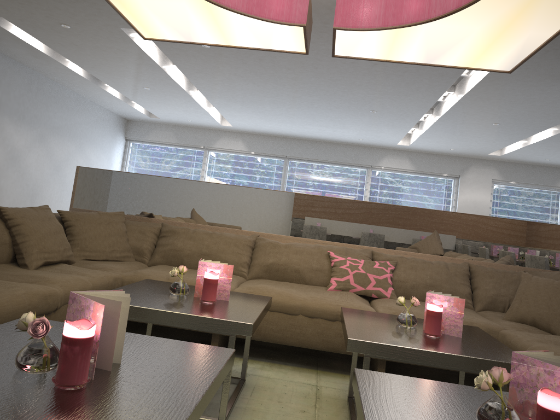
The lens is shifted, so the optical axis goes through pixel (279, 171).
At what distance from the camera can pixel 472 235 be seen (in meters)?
3.42

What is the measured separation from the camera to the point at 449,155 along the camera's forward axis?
9.84 meters

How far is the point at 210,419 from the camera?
71.7 inches

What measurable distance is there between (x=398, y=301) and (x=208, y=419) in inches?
36.5

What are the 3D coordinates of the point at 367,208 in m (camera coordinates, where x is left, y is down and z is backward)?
(-0.63, 0.26, -3.50)

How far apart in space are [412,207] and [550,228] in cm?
95

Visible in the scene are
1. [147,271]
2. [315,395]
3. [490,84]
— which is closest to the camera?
[315,395]

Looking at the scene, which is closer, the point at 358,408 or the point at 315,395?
the point at 358,408

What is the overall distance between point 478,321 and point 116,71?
564 centimetres

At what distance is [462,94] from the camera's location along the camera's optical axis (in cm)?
573

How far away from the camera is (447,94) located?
6247 millimetres

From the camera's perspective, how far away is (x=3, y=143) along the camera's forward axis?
6.66 metres

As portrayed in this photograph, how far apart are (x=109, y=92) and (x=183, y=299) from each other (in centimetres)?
667

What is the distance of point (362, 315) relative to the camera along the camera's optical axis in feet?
7.29

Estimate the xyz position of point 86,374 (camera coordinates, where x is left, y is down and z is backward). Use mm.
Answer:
(401, 421, -1003)

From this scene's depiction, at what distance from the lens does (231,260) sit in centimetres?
320

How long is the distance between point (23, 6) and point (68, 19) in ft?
1.31

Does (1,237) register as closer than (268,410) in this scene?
No

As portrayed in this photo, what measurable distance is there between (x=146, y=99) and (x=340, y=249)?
589cm

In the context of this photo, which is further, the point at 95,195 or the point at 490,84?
the point at 490,84

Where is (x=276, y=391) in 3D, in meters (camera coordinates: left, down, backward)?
(0.02, 1.03, -2.28)

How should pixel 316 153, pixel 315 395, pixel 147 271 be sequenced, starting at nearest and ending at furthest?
pixel 315 395, pixel 147 271, pixel 316 153

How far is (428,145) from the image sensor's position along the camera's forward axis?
29.6 ft
